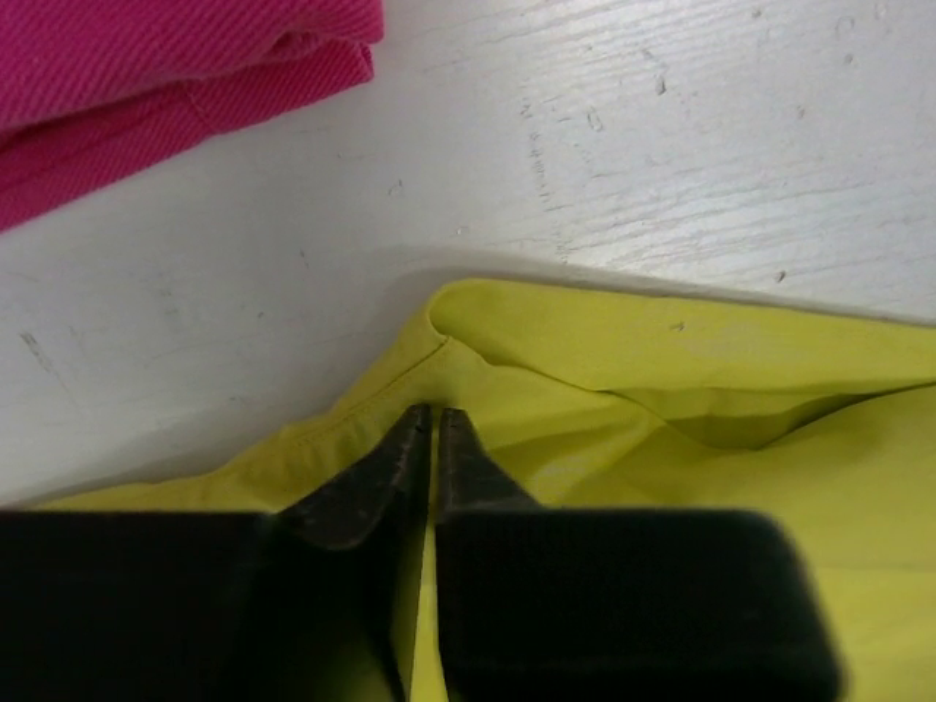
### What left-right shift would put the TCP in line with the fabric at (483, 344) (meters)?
right: 0.012

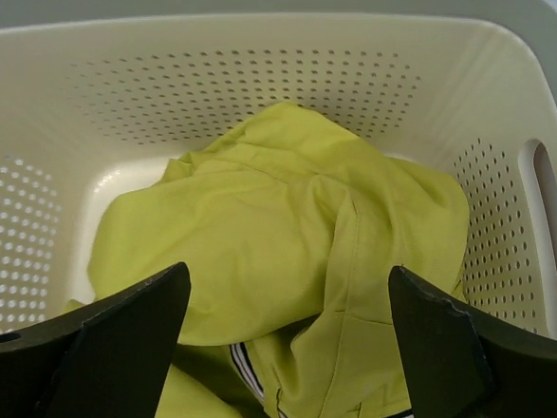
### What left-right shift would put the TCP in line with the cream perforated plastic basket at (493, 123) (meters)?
right: 0.123

